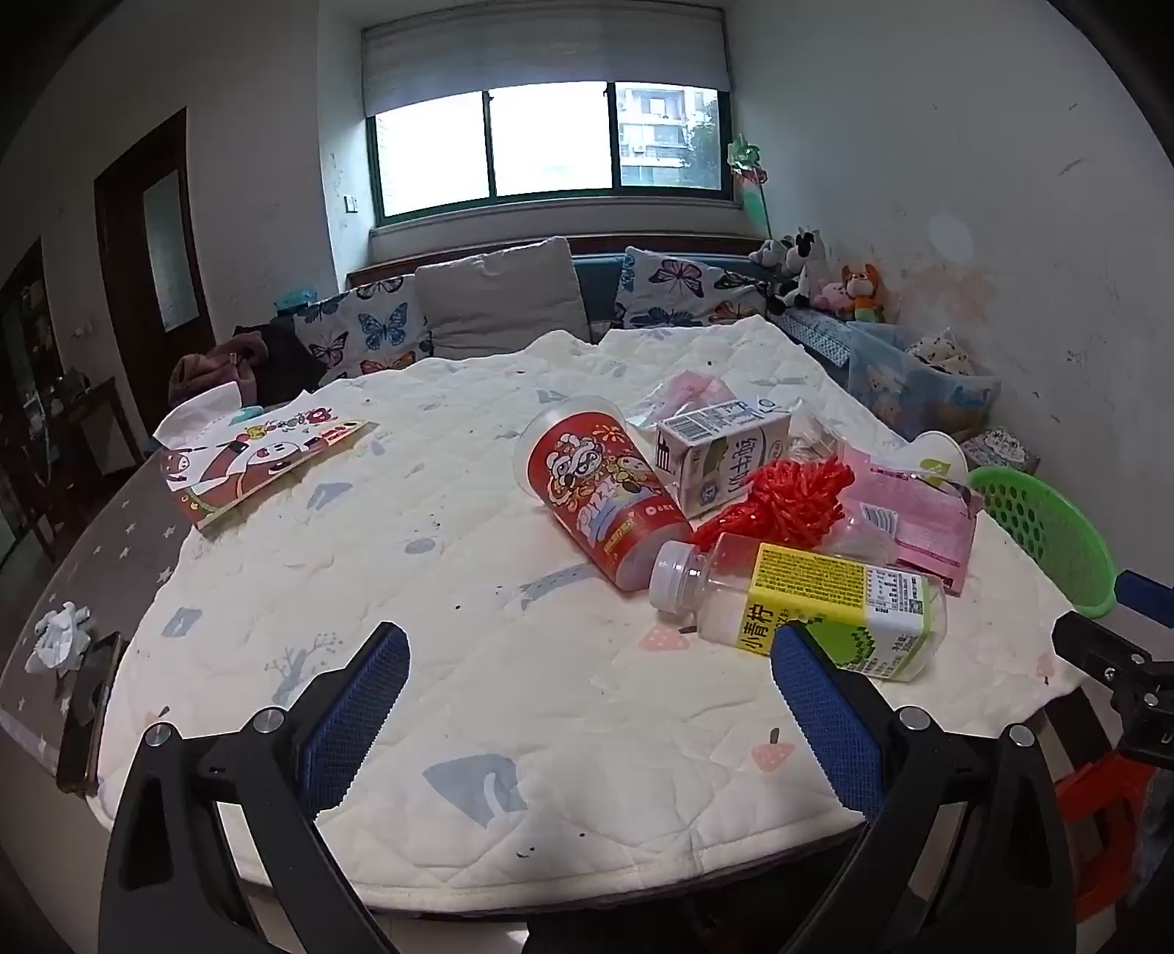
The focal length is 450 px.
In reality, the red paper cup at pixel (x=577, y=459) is 6.5 centimetres wide.
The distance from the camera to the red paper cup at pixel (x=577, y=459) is 27.6 centimetres.
